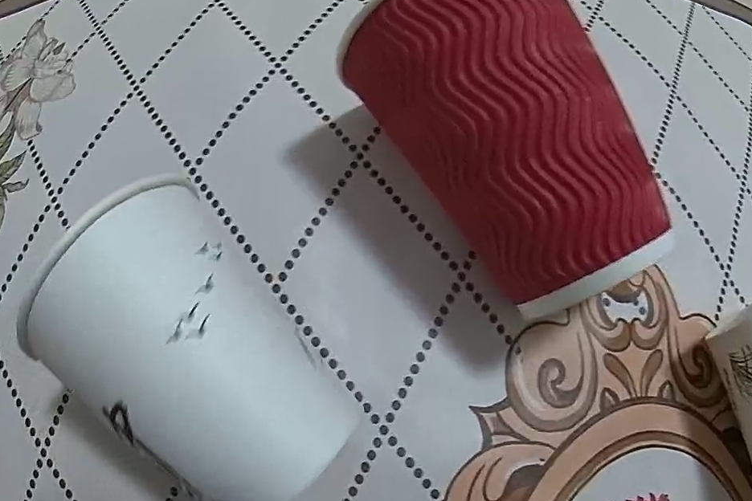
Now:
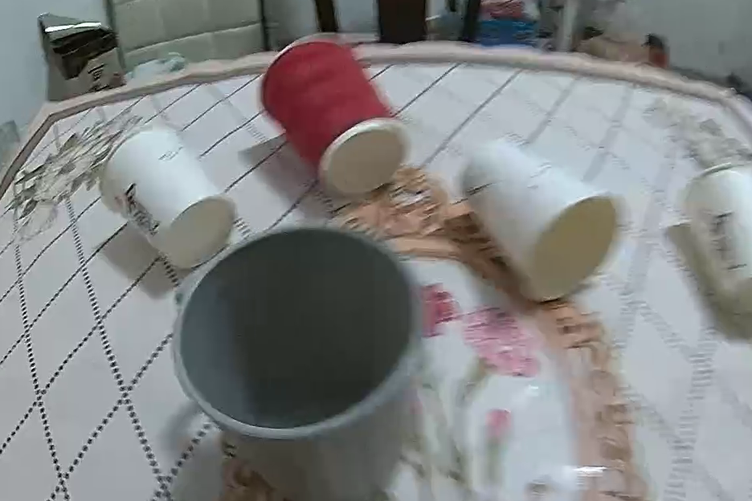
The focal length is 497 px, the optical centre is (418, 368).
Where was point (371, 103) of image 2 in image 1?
[641, 178]
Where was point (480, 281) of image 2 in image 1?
[711, 483]
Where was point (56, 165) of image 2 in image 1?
out of view
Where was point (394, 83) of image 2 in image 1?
out of view
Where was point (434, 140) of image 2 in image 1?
hidden
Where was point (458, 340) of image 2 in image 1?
out of view
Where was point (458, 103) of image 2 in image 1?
[644, 66]
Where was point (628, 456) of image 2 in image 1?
out of view
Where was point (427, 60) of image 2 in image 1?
out of view
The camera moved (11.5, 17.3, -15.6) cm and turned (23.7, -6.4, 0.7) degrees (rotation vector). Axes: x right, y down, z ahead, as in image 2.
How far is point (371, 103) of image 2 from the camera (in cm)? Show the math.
In image 1: (641, 178)
Lens distortion: too large to triangulate
Depth by eye ≈ 29.4 cm
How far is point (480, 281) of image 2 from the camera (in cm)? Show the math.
In image 1: (711, 483)
Lens distortion: too large to triangulate
Depth by eye ≈ 29.7 cm
